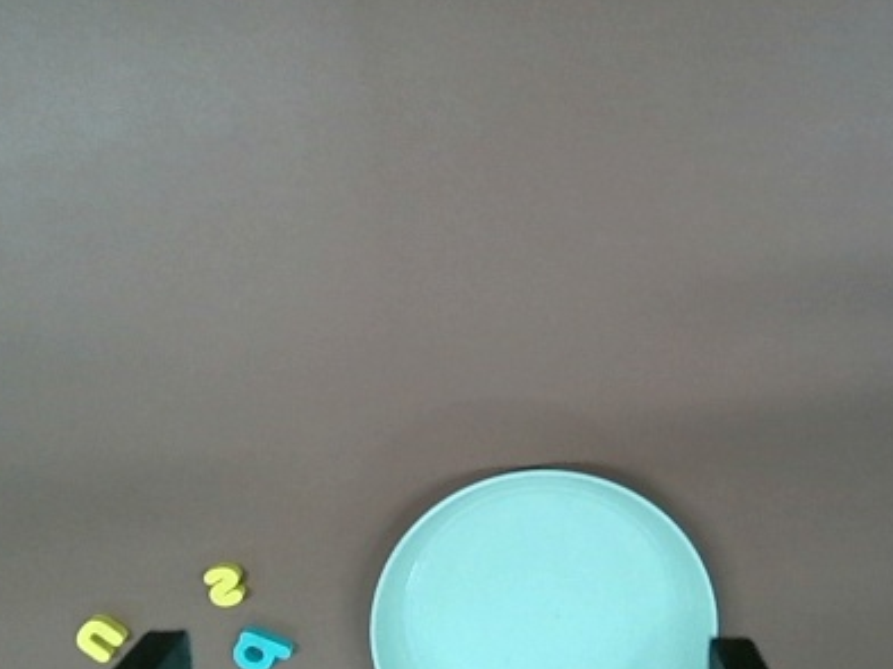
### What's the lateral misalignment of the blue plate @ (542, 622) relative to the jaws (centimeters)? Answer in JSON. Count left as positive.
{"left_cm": -3.0}

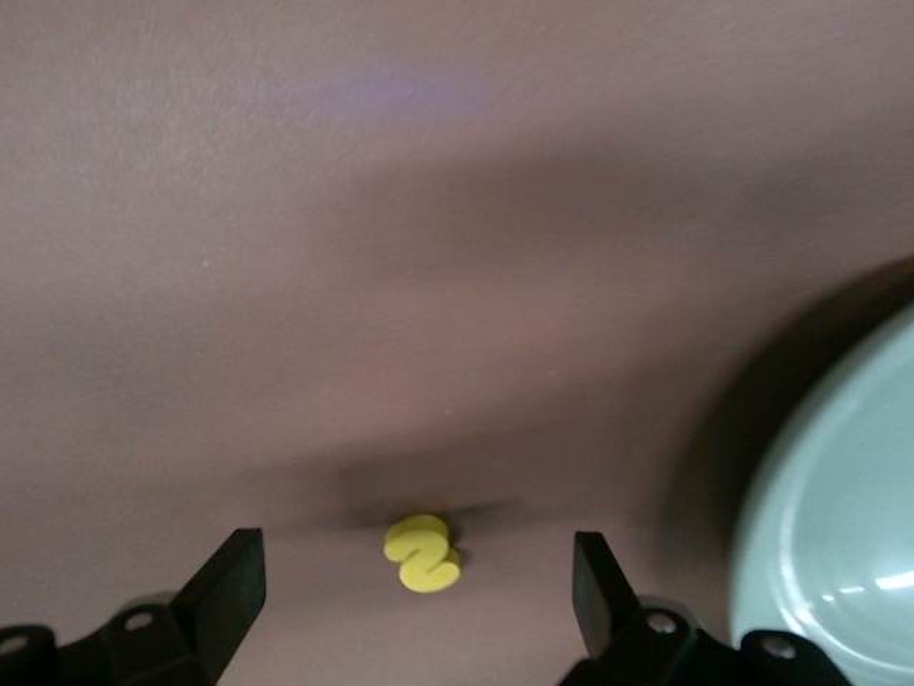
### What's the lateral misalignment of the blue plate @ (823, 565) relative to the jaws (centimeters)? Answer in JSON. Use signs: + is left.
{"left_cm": -12.9}

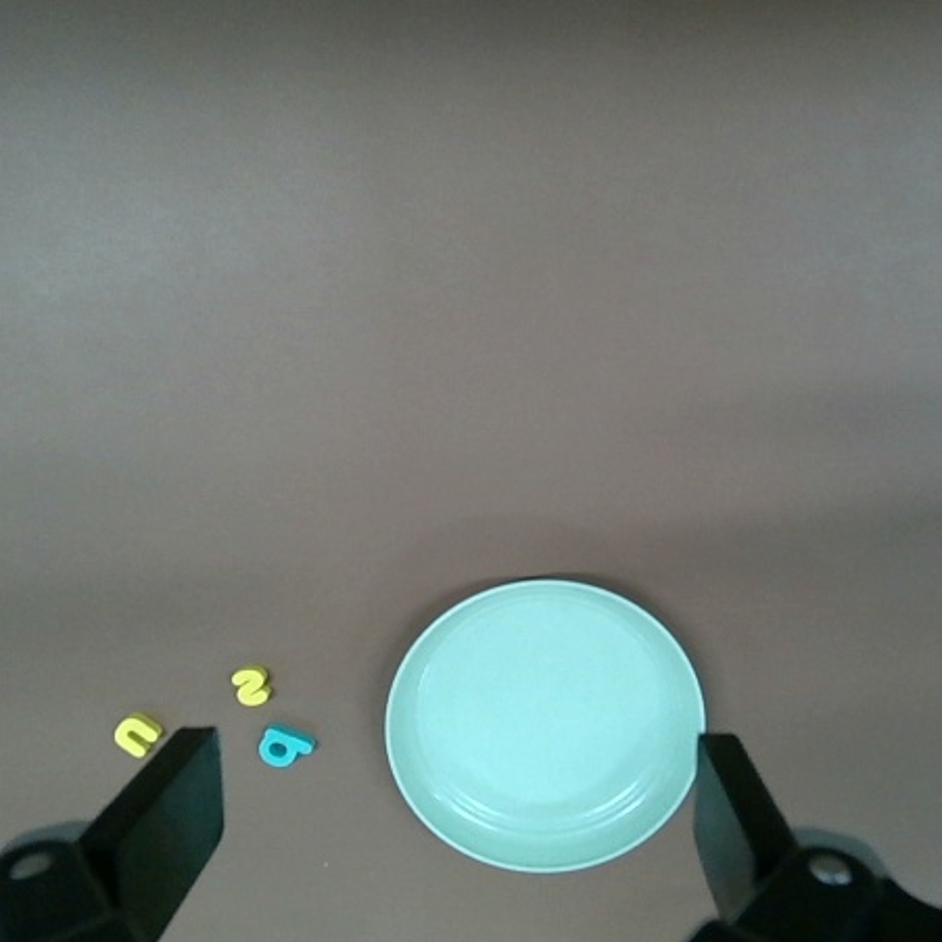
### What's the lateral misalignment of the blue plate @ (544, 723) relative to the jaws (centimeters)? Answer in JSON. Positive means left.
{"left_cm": -3.0}

